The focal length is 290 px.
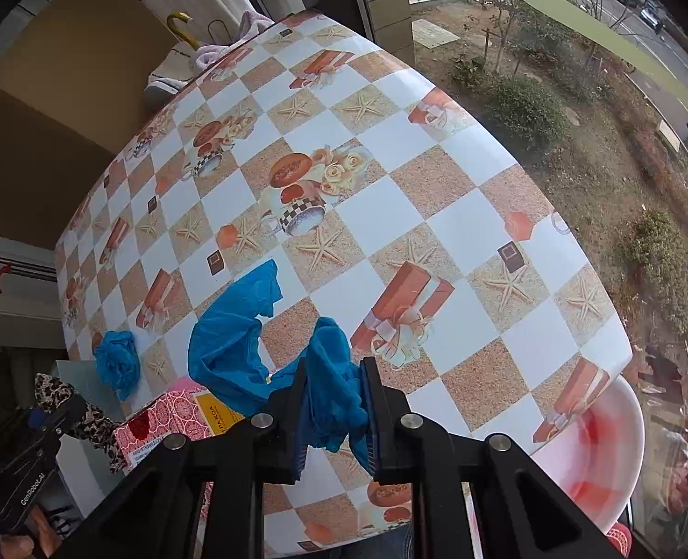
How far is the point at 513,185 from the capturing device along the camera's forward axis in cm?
24.5

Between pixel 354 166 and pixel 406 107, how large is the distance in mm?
101

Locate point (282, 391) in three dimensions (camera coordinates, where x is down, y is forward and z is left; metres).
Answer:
(0.038, 0.091, 0.021)

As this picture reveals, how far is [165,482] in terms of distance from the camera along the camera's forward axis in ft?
0.144

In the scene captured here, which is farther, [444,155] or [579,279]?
[444,155]

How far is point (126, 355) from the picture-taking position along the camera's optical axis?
10.86 inches

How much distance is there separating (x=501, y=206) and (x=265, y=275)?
9.03 inches

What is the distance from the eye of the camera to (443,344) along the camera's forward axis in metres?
0.239

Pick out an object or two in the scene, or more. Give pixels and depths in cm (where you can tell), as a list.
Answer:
- pink basin (587,454)
- blue cloth (251,342): 13.7 cm
- checkered tablecloth (382,197): 27.6 cm
- scarf (100,428)

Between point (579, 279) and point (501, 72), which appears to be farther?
point (501, 72)

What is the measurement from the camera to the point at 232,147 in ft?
1.095

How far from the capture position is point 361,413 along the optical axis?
0.086m

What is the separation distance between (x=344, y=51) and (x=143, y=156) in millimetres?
377

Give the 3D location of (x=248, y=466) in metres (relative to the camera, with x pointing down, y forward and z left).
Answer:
(0.043, 0.054, 0.022)

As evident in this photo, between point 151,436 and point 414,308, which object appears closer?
point 151,436

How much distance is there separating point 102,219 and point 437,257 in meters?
0.561

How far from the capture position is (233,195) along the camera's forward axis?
0.319 m

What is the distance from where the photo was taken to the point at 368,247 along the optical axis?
27.0 cm
